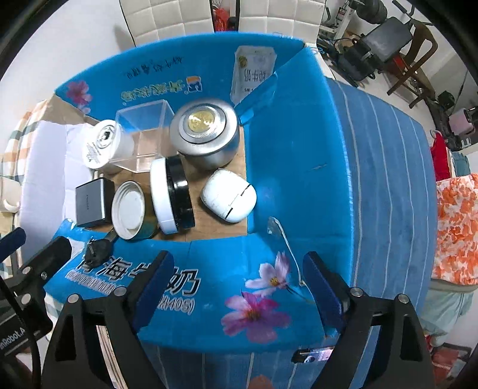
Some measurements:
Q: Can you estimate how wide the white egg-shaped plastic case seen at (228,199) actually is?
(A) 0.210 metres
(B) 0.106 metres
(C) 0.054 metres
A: C
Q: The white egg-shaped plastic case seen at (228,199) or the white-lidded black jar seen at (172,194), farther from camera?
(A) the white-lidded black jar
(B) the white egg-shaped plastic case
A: B
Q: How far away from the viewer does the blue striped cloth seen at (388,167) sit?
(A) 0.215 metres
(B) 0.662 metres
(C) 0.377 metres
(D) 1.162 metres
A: A
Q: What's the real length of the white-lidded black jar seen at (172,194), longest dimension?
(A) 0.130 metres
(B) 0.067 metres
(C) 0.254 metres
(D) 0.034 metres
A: B
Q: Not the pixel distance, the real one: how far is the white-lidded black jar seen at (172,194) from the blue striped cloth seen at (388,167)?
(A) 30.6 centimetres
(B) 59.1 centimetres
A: A
